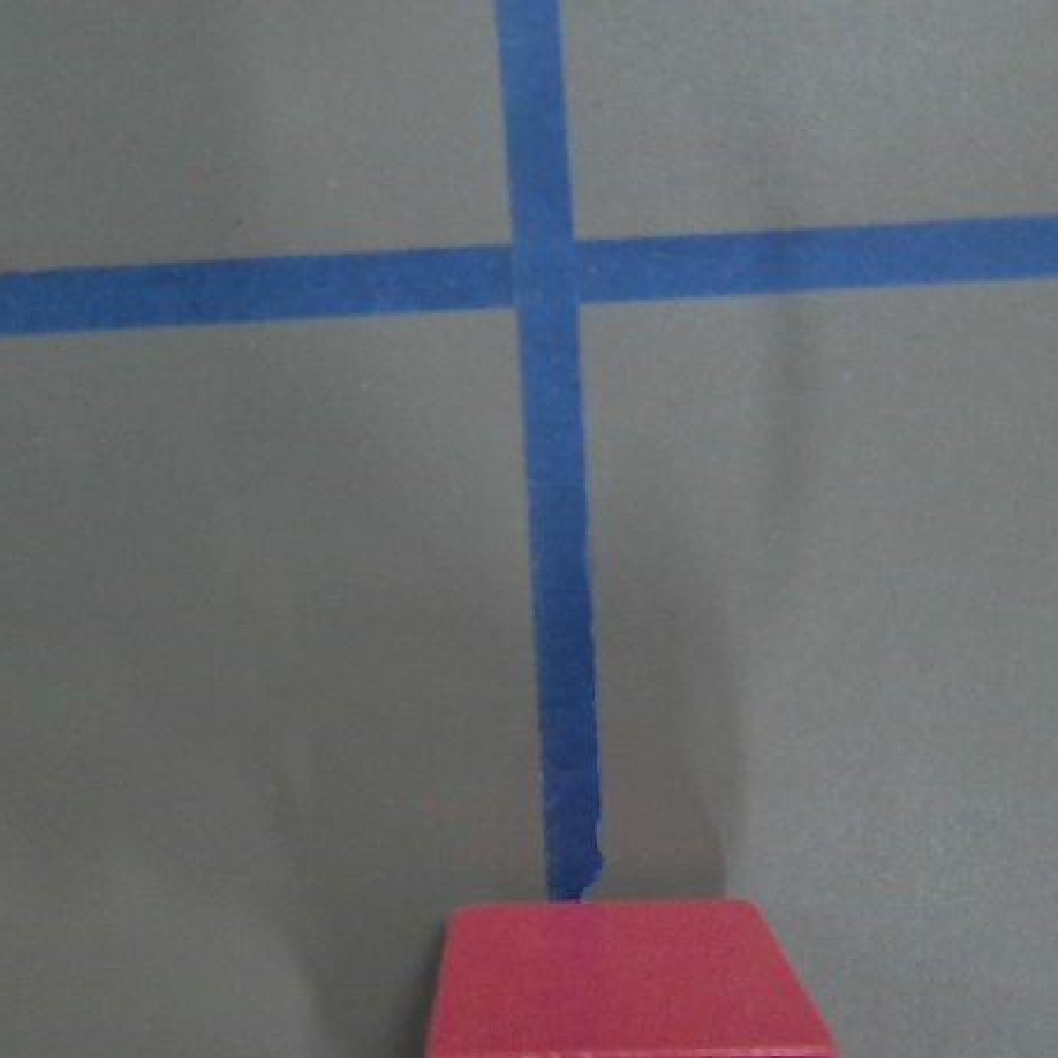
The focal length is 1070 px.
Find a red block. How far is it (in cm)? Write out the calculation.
Position in the image: (655, 1001)
Opposite edges: (436, 1002), (810, 1002)
Size in the image = 810 - 436 = 374 px
Real size ≈ 5.0 cm
Distance = focal length * real size / size in the image = 1070 * 5.0 / 374 = 14.3 cm
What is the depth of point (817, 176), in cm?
17.1
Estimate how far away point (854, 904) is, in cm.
18.3
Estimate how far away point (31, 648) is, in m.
0.178
